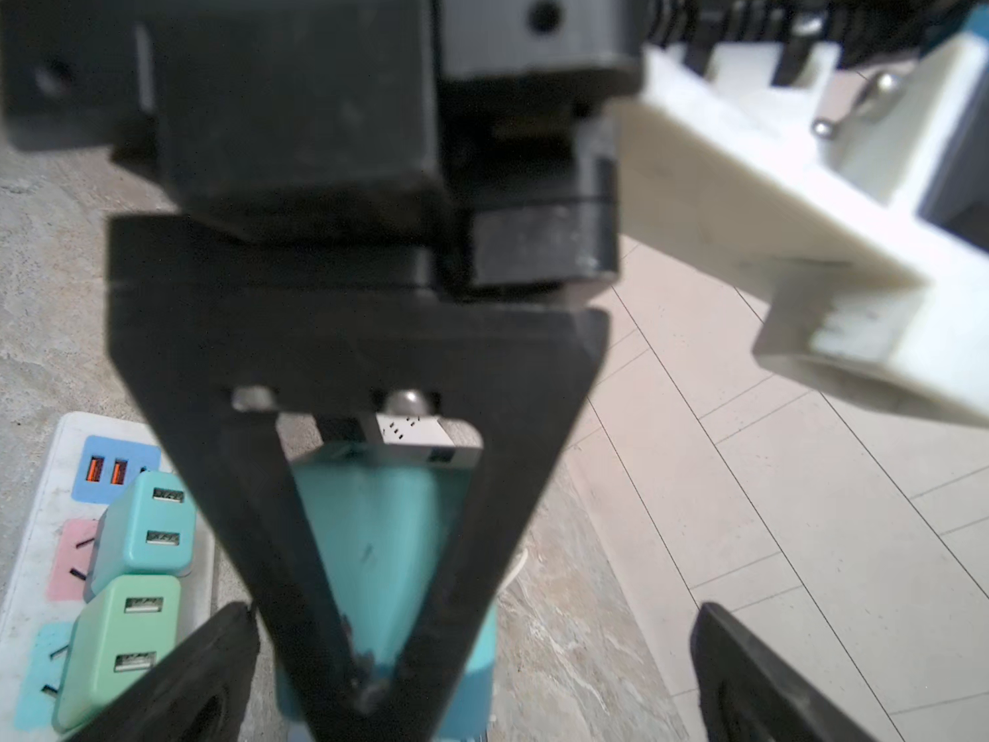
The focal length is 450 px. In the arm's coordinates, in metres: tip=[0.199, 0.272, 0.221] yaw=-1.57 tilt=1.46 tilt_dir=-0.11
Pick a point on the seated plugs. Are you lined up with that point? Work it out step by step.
Seated plugs: at (144, 532)
Where the gripper would land, going straight down: below the picture
Gap right in the picture ≈ -0.051 m
Gap up in the picture ≈ 0.069 m
Picture right, in the arm's axes = (cos(yaw), sin(yaw)) = (cos(-1.57), sin(-1.57)) = (0.001, -1.000)
Picture up, in the arm's axes = (-sin(yaw), cos(yaw)) = (1.000, 0.001)
Move = gap right * picture right + gap up * picture up = -0.051 * (0.001, -1.000) + 0.069 * (1.000, 0.001) = (0.069, 0.051) m
Target = tip + move = (0.199, 0.272) + (0.069, 0.051) = (0.268, 0.323) m
Distance to move = sqrt(0.069^2 + 0.051^2) = 0.086 m
Lined up (within 0.02 m)? 0.086 >= 0.02, so no
